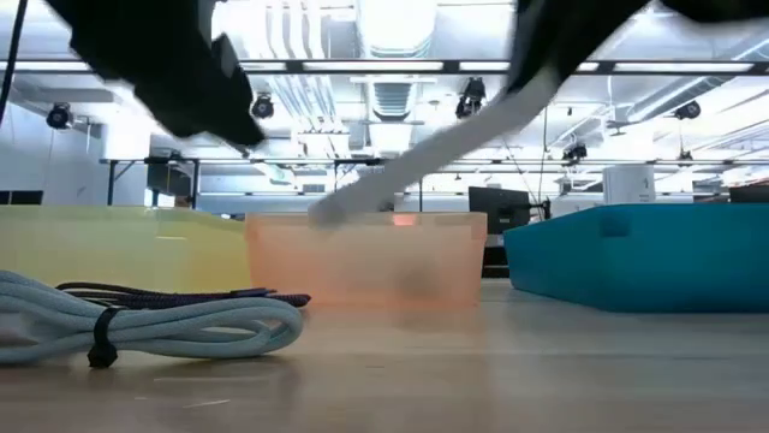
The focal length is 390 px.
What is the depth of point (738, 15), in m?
0.190
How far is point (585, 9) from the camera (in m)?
0.172
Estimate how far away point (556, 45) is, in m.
0.181
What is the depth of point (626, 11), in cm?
16.1
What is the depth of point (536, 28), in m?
0.167
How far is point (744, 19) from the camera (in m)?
0.192
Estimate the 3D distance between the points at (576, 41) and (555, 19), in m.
0.014
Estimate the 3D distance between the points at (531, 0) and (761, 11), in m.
0.107
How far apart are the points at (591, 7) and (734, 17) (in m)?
0.088
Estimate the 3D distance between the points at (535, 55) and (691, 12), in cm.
11.0
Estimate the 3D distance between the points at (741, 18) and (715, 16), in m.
0.014
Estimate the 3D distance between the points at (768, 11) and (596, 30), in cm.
8.7
